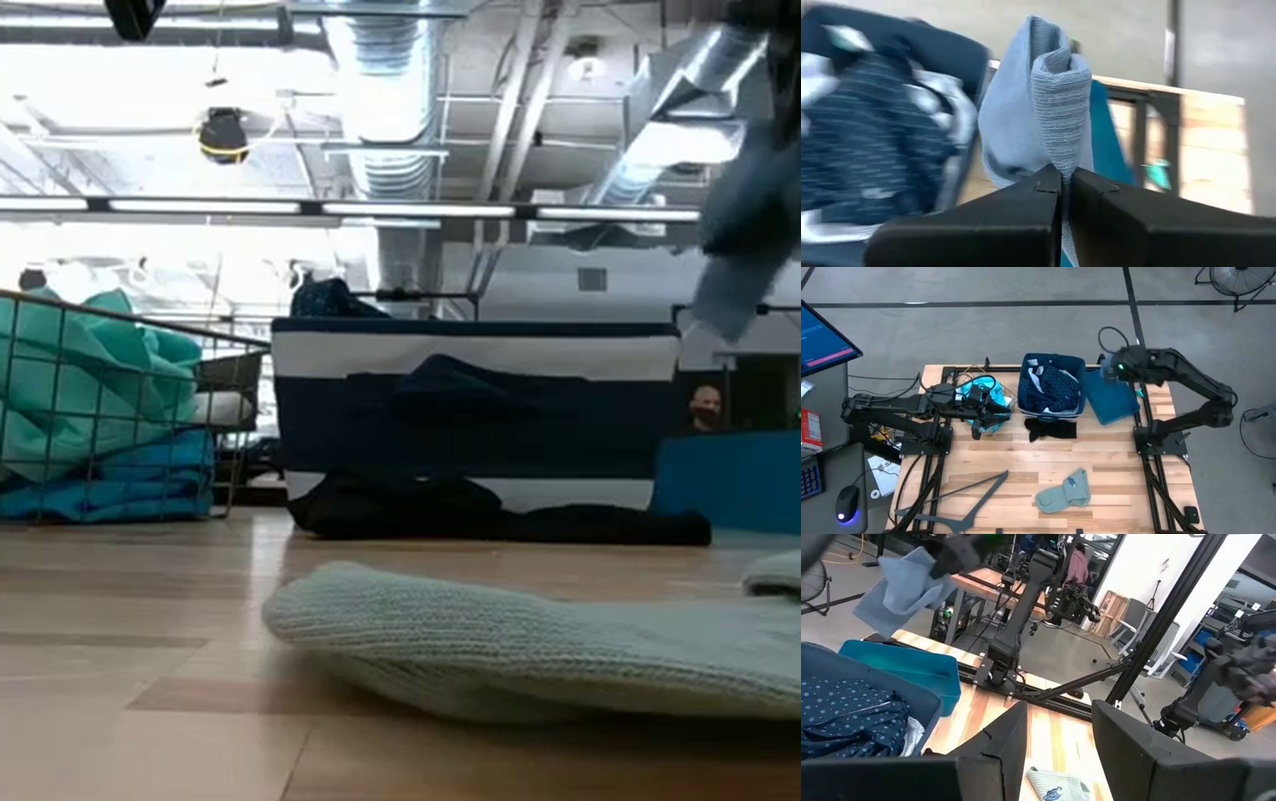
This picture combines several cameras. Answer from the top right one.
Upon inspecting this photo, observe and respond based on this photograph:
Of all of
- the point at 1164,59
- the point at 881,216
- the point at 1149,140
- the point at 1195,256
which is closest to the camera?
the point at 1195,256

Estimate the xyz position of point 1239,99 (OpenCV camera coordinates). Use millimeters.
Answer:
(366, -64, 435)

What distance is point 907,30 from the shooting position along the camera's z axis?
32.8 cm

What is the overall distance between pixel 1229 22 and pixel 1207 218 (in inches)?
79.63

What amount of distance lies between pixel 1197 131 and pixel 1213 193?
105 mm

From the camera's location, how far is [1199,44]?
4.791 ft

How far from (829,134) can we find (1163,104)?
474 millimetres

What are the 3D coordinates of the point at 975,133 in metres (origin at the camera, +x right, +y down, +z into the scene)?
(-0.086, -0.002, 0.319)

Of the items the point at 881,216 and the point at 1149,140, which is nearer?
the point at 881,216

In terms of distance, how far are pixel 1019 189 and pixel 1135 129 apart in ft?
1.246

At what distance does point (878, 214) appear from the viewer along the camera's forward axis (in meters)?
0.271

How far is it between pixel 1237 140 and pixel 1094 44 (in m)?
1.157

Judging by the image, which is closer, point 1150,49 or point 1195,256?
point 1195,256

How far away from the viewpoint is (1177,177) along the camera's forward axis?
37.9cm

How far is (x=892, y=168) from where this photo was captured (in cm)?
26.5

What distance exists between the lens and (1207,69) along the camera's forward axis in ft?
4.623

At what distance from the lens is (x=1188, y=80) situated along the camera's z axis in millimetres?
1382

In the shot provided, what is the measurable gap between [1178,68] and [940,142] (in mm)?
1508

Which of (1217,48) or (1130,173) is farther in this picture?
(1217,48)

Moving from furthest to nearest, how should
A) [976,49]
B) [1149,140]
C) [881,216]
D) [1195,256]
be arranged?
[1149,140] → [976,49] → [881,216] → [1195,256]

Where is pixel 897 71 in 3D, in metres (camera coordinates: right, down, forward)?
(-0.189, -0.085, 0.317)

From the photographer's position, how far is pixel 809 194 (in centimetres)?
27.1

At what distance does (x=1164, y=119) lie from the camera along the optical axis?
0.402 m
